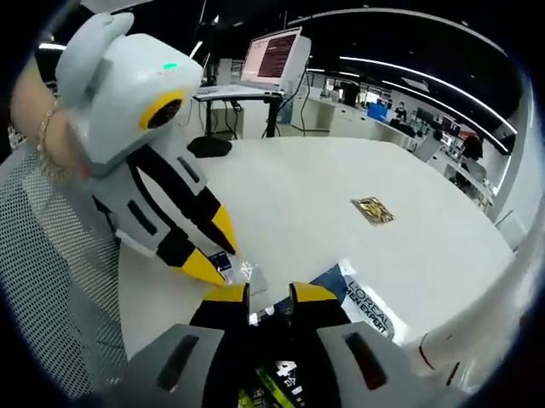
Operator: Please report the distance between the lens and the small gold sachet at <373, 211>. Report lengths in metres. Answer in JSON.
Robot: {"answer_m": 0.268}
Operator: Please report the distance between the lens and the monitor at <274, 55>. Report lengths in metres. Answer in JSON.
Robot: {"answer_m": 0.454}
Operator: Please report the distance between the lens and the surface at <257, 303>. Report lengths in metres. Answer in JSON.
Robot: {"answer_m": 0.139}
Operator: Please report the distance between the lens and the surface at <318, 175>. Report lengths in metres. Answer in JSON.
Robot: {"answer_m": 0.342}
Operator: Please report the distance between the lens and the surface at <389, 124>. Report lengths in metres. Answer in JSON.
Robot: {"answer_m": 1.957}
